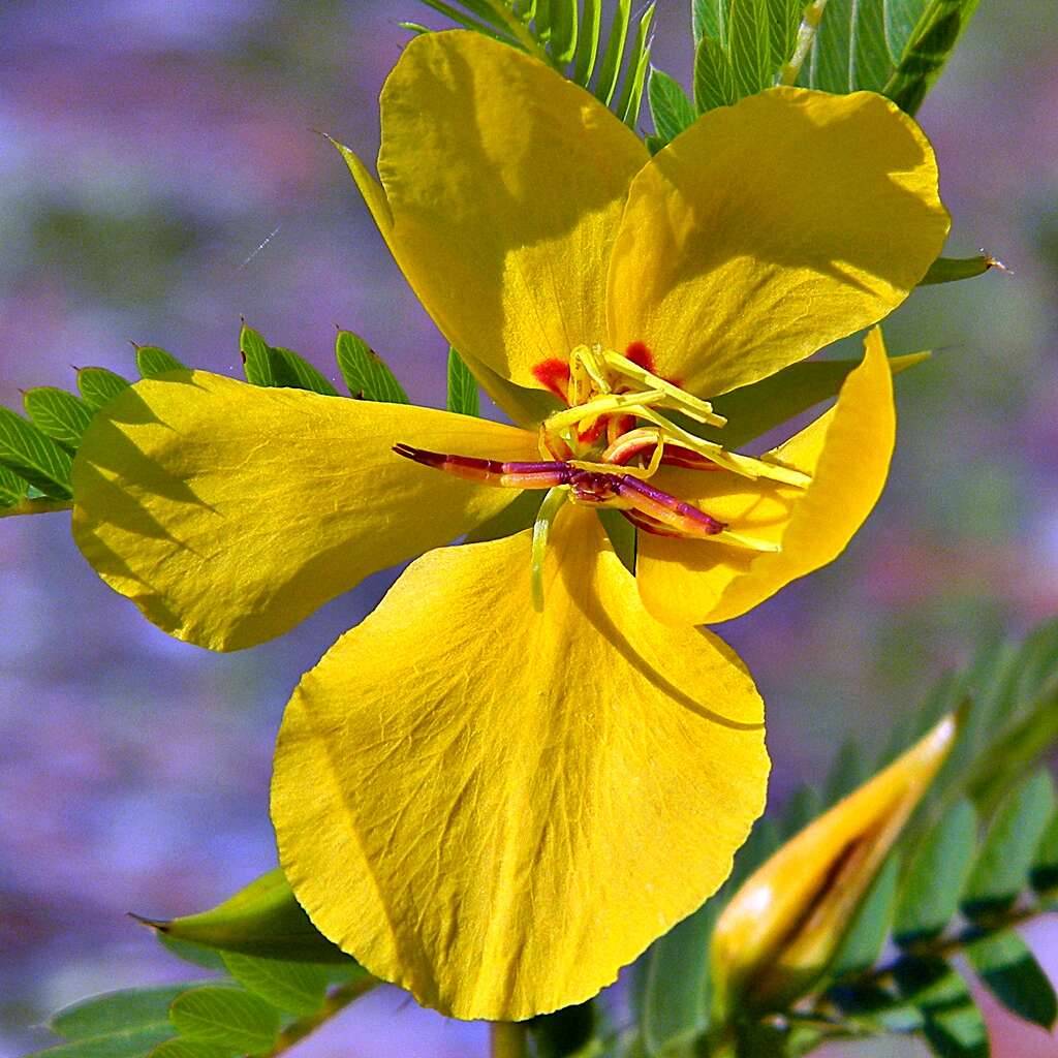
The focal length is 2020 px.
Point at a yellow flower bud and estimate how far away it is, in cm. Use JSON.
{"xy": [816, 884], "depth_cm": 8.0}
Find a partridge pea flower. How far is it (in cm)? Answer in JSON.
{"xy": [608, 381], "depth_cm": 7.0}
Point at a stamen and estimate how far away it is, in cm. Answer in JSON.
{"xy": [665, 387], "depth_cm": 6.6}
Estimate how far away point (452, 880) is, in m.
0.06
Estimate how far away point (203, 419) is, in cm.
6.5
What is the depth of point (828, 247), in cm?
6.6
